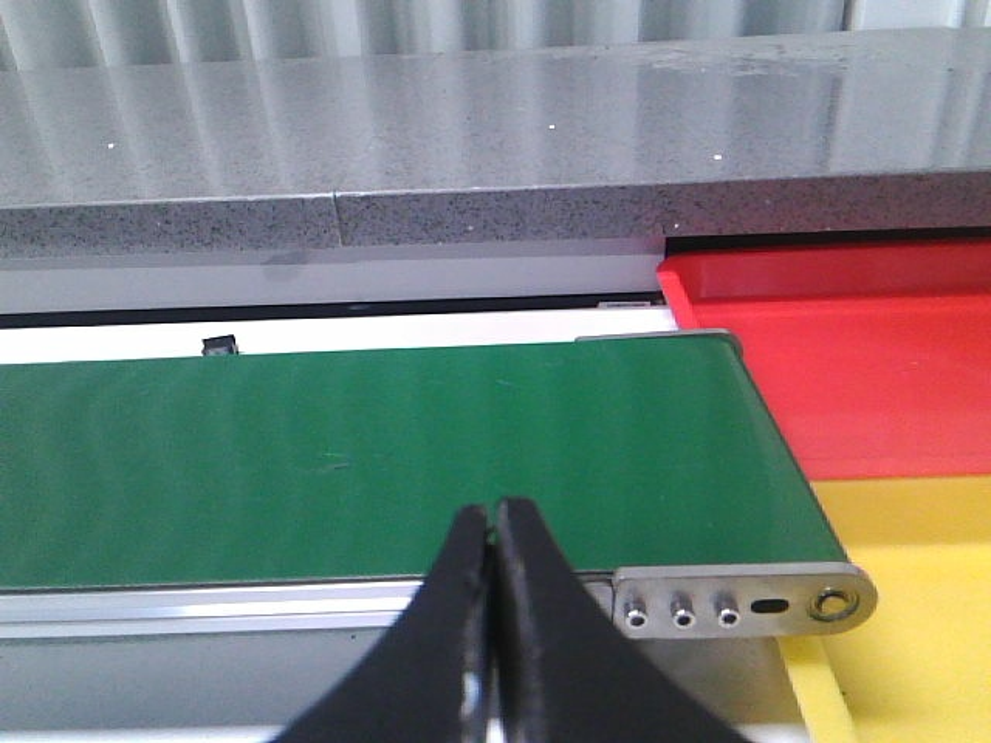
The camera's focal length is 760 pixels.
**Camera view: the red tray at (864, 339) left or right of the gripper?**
Right

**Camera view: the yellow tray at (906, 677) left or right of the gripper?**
Right

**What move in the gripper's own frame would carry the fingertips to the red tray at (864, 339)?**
Right 23.1 centimetres, then down 9.1 centimetres, then forward 36.1 centimetres

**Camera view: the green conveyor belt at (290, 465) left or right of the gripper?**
Left

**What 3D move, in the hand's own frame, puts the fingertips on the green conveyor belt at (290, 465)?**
Left 8.3 centimetres, then down 7.5 centimetres, then forward 16.6 centimetres

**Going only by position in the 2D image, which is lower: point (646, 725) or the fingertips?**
Point (646, 725)

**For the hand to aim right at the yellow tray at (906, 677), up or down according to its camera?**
Down

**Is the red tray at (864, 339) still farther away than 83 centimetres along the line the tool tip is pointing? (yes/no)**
No

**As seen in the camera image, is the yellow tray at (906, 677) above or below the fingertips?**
Below

